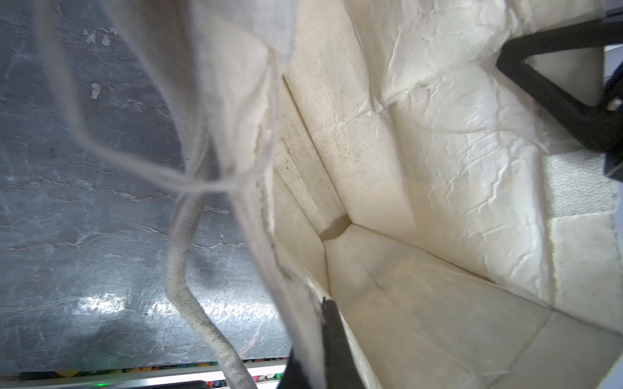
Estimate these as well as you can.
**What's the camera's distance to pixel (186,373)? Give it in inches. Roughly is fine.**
About 10 inches.

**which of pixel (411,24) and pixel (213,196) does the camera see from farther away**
Pixel (213,196).

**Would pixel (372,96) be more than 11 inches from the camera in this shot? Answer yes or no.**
no

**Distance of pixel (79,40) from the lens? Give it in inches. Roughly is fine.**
Pixel (79,40) sits about 8 inches away.

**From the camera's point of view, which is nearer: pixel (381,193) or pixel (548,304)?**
Looks like pixel (548,304).

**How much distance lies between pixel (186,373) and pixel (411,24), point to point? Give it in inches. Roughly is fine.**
15 inches

